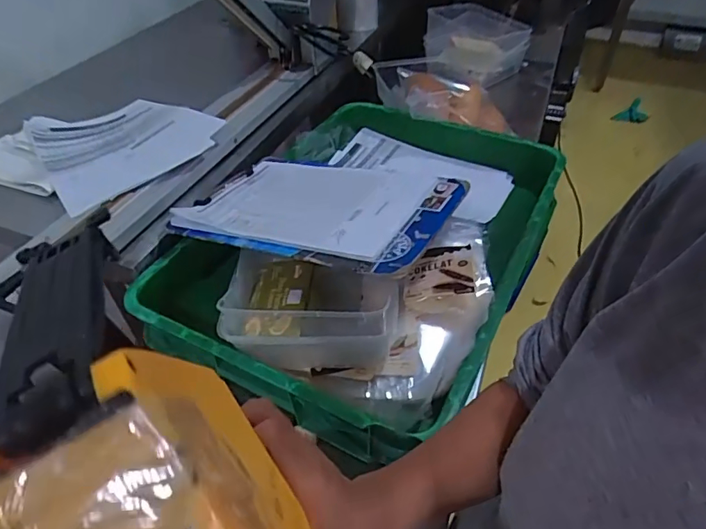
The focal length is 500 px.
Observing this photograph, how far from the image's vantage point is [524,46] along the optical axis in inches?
44.48

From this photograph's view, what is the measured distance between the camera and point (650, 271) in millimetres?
263

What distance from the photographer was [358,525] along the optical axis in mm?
282

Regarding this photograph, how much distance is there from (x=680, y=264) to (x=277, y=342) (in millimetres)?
392

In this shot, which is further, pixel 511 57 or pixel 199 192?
pixel 511 57

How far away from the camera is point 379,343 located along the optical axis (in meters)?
0.54

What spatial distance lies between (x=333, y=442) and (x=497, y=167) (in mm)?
557

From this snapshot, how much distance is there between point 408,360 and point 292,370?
0.458ft

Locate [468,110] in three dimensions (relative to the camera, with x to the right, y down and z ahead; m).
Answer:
(0.211, -0.281, 0.905)

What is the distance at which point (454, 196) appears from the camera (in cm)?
63.2

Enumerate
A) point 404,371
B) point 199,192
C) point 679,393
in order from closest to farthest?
point 679,393 < point 404,371 < point 199,192

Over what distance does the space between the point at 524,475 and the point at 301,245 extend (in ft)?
1.12

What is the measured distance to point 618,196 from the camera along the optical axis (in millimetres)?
2532

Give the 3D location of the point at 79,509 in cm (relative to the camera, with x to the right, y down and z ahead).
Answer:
(-5.7, 5.1, 10.3)

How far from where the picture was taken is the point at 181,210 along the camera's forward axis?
65.7cm

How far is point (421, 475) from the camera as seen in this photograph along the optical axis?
13.50 inches

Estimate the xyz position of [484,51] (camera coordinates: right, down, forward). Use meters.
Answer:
(0.302, -0.489, 1.138)

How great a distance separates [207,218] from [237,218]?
0.04 metres

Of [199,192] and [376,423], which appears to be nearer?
[376,423]

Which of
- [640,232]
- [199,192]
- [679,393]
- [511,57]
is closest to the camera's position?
[679,393]

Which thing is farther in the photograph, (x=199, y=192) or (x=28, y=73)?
(x=28, y=73)

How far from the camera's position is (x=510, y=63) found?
3.774 feet

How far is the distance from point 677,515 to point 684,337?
76 millimetres
